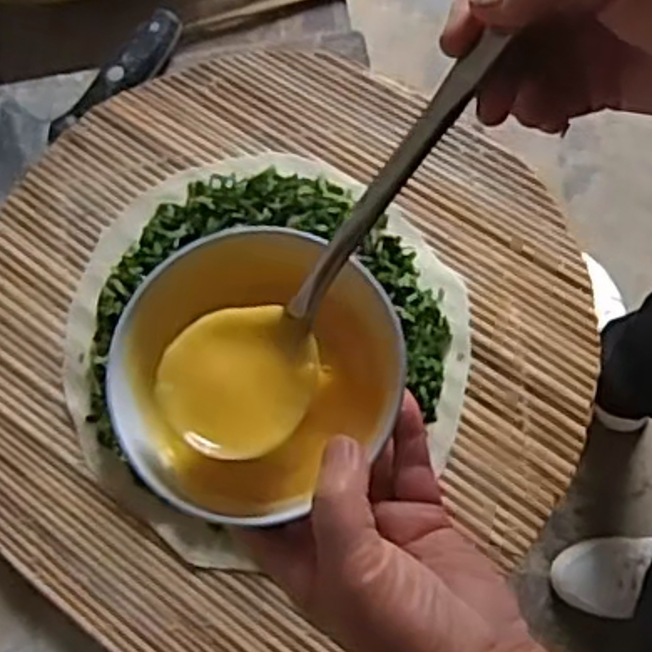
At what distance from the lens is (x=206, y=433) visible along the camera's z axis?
0.39 meters

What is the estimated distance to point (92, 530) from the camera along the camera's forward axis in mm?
578

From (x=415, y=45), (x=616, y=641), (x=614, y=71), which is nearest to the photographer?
(x=614, y=71)

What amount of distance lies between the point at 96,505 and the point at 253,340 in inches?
9.17

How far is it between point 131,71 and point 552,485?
1.294 feet

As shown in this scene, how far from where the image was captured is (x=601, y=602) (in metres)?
1.14

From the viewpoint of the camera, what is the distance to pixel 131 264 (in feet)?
1.97

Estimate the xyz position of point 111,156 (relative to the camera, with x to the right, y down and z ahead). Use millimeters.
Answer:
(-142, -113, 632)

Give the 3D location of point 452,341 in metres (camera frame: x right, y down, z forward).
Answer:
(0.077, 0.010, 0.582)

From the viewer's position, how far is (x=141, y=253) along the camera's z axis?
60.3 centimetres

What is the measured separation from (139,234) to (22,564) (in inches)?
8.37

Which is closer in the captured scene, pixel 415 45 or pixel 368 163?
pixel 368 163

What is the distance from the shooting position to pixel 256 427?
38.8 cm

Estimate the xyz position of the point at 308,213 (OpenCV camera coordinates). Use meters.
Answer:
(-0.011, -0.071, 0.596)

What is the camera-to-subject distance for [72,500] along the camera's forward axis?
1.910 feet

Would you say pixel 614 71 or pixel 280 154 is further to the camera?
pixel 280 154

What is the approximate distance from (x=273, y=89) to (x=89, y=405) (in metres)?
0.24

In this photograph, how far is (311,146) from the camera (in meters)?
0.62

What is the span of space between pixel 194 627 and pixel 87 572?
0.07 m

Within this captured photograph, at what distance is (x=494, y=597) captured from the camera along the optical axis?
388mm

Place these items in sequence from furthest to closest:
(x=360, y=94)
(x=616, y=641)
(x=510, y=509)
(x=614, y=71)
(x=616, y=641)
(x=360, y=94)
(x=510, y=509)
(x=614, y=71)

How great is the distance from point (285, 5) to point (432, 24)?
2.352ft

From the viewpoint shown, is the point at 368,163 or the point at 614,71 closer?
the point at 614,71
